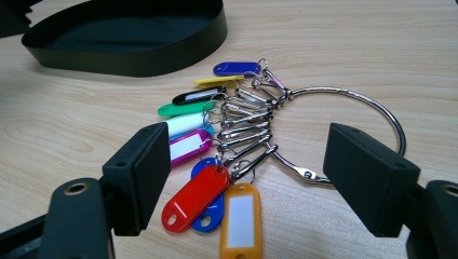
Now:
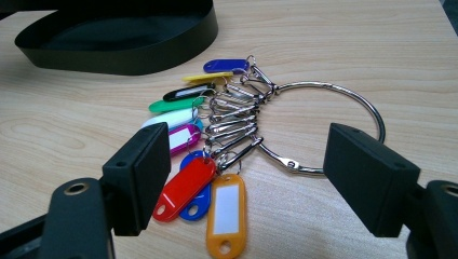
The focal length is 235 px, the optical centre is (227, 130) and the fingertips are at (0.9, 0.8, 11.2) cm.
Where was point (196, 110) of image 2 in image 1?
[206, 115]
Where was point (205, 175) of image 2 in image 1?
[218, 184]
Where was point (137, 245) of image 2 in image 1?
[148, 257]
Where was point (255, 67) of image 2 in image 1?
[267, 70]
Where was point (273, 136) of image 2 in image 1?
[288, 144]
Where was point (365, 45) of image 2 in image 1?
[381, 50]
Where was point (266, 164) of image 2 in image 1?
[281, 173]
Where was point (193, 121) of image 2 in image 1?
[204, 126]
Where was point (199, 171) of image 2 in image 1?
[211, 179]
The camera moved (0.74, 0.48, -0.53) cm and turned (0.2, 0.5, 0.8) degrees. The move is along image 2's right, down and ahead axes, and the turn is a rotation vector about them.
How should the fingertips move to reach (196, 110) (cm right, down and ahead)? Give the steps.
In image 1: (206, 115)
Lens distortion: small
With the camera's turn undone = (206, 115) rotated by (-0.2, -0.5, -0.8) degrees = (204, 116)
Disparity in x = 204 - 196 = 8 px, too small to triangulate
Estimated depth ≈ 18.4 cm
Right of the camera = (x - centre x) × depth / focal length = (196 - 227) × 18.4 / 235 = -2.4 cm
Down from the camera = (y - centre y) × depth / focal length = (110 - 130) × 18.4 / 235 = -1.6 cm
Offset = (right, down, depth) - fingertips = (-2.4, -1.6, 18.4) - (0.9, 0.8, 11.2) = (-3.3, -2.4, 7.2) cm
Would the fingertips close on that exact spot? no
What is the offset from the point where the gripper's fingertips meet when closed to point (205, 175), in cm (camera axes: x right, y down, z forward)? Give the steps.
In image 1: (218, 184)
Lens distortion: small
With the camera's turn undone = (218, 184) rotated by (-0.2, -0.5, -0.8) degrees = (217, 185)
Disparity in x = 217 - 205 = 12 px
Pixels from centre = 217 - 227 = -10 px
Depth = (focal length × move right - pixels from centre × move ahead) / disparity = (235 × 0.74 - (-10) × (-0.53)) / 12 = (173.9 - 5.3) / 12 = 168.6 / 12 = 14.0 cm
Right of the camera = (x - centre x) × depth / focal length = (205 - 227) × 14.0 / 235 = -1.3 cm
Down from the camera = (y - centre y) × depth / focal length = (175 - 130) × 14.0 / 235 = 2.7 cm
Offset = (right, down, depth) - fingertips = (-1.3, 2.7, 14.0) - (0.9, 0.8, 11.2) = (-2.2, 1.9, 2.8) cm
Would the fingertips close on that exact spot? no
